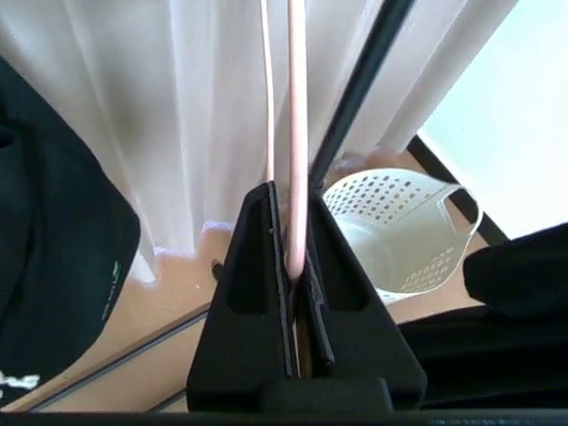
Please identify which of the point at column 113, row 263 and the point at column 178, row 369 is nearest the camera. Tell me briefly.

Should be the point at column 113, row 263.

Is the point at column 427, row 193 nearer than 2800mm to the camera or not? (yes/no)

Yes.

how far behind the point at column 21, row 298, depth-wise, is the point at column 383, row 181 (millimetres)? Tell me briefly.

880mm behind.

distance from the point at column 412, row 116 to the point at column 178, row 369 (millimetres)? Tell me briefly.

Close to 1155mm.

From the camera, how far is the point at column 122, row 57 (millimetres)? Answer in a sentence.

I'd say 579mm.

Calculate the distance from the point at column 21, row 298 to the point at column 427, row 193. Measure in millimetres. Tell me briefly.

approx 1128mm

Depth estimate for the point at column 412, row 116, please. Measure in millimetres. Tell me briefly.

Estimated at 1405mm.

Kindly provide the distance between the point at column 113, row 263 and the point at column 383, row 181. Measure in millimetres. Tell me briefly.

~918mm

